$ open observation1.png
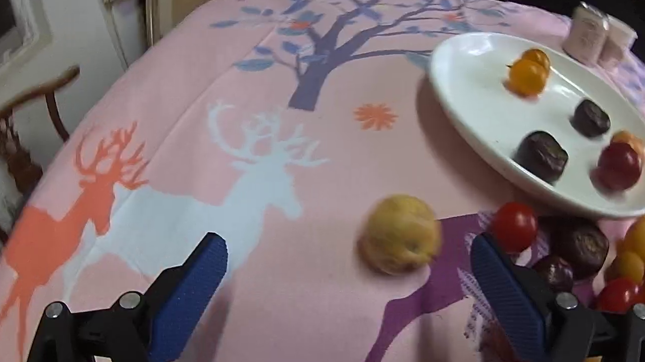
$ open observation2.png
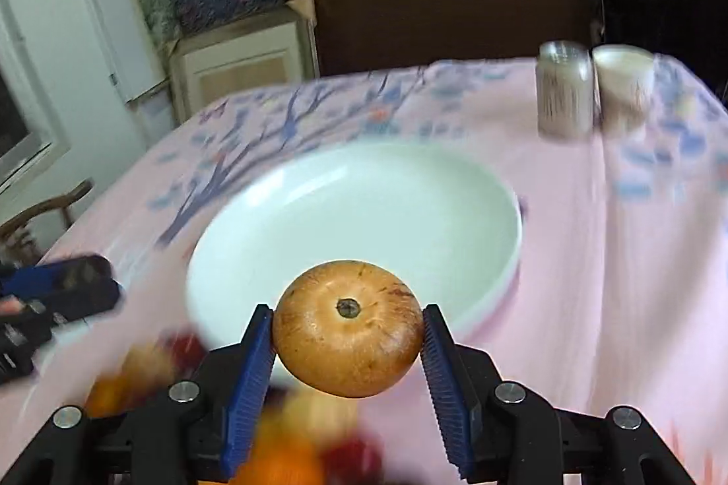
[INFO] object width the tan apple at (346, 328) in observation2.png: 4.3 centimetres
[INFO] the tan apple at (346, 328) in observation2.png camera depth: 10.7 centimetres
